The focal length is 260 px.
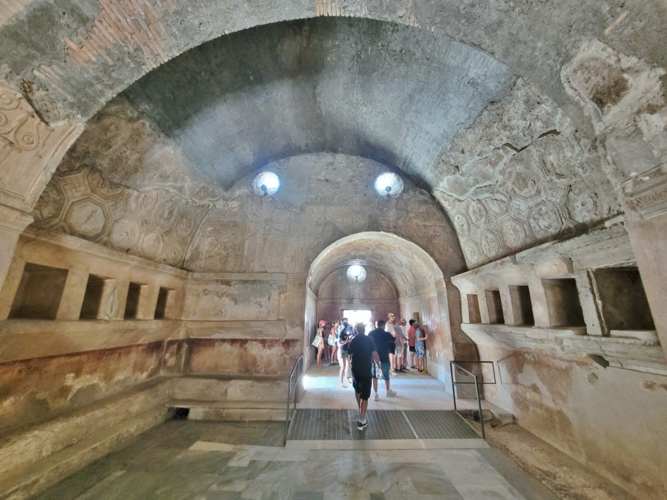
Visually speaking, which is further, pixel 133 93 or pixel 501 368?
pixel 501 368

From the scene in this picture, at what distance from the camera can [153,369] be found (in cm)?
557

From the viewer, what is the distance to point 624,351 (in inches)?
116

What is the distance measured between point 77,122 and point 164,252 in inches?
130

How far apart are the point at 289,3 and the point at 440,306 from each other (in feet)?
21.1

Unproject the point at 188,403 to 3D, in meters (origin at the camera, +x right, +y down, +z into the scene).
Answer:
(-2.86, 3.04, 5.19)

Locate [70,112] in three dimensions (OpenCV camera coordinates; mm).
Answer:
(-2566, -1345, 2570)

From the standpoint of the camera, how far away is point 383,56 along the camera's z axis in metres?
4.10

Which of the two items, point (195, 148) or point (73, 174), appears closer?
point (73, 174)

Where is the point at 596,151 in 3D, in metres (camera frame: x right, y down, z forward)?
(2.90, -1.09, 2.90)

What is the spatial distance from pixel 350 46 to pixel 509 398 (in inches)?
269

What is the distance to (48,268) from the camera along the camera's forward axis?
143 inches

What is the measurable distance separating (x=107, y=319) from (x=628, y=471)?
7439 mm

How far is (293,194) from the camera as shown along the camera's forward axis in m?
6.63

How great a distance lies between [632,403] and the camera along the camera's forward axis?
305 cm

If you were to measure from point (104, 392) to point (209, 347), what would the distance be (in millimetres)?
1870

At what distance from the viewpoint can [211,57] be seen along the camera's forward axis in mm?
4043

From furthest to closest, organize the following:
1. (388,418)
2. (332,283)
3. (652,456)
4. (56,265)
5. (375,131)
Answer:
(332,283), (375,131), (388,418), (56,265), (652,456)

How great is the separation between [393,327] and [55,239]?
316 inches

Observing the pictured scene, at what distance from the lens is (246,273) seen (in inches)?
242

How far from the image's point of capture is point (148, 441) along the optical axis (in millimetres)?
4207

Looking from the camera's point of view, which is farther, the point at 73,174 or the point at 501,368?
the point at 501,368

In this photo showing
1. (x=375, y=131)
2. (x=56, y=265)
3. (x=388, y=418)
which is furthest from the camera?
(x=375, y=131)
